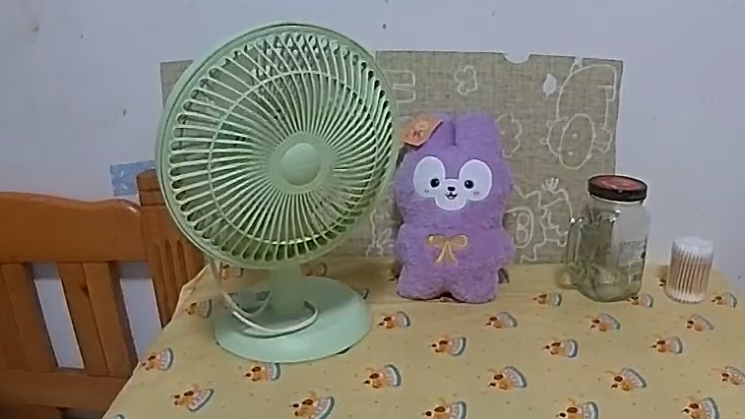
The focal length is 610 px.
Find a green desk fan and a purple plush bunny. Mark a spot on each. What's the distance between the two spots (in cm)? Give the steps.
Green desk fan: at (279, 189), depth: about 48.2 cm
Purple plush bunny: at (452, 213), depth: about 68.4 cm
Offset in the image plane: about 15.4 cm
Depth offset = 68.4 - 48.2 = 20.2 cm
Straight-line distance = sqrt(offset in the image plane^2 + depth offset^2) = sqrt(15.4^2 + 20.2^2) = 25.4 cm
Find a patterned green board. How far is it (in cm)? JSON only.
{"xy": [560, 115], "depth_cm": 74.1}
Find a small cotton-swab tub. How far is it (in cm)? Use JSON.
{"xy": [690, 268], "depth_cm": 68.9}
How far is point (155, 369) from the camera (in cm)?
56.9
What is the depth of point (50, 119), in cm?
73.6
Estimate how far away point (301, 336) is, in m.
0.610
